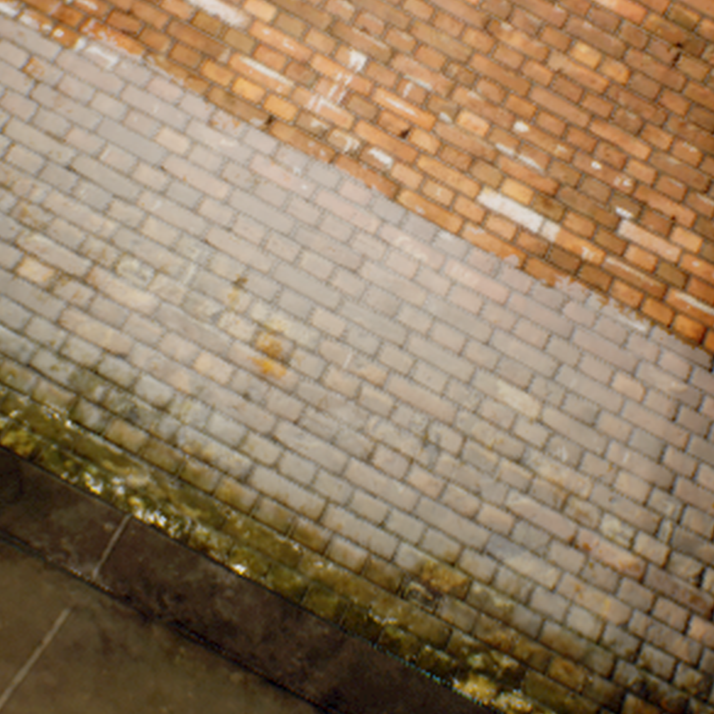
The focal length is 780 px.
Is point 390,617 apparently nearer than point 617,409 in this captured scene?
Yes

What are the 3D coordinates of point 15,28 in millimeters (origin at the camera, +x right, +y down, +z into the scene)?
(-1454, -1405, 3159)

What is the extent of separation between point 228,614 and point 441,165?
196 cm

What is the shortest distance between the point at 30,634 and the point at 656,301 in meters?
2.68

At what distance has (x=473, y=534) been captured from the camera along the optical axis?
10.5ft

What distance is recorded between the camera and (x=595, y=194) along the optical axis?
3.45 m

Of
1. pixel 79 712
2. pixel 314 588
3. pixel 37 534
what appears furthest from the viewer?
pixel 314 588

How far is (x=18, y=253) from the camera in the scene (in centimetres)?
306

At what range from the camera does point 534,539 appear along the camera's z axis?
3230 mm

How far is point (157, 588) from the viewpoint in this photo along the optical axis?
2.88 m

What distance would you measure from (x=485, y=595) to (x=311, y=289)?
1349 millimetres

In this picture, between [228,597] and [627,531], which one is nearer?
[228,597]

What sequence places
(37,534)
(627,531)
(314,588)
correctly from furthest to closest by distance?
(627,531) > (314,588) > (37,534)

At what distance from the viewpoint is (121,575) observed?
287cm

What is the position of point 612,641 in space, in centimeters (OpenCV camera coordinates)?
(98, 106, 323)

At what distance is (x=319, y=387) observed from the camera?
3.17m

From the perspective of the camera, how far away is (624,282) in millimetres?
3427

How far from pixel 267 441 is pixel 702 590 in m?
1.83

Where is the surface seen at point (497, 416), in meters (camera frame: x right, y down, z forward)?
(0.58, 0.22, 3.27)

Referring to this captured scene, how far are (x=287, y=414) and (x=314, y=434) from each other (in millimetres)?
129

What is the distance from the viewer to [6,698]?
7.38 ft

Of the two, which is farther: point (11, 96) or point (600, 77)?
point (600, 77)

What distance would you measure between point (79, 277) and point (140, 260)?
0.79 ft
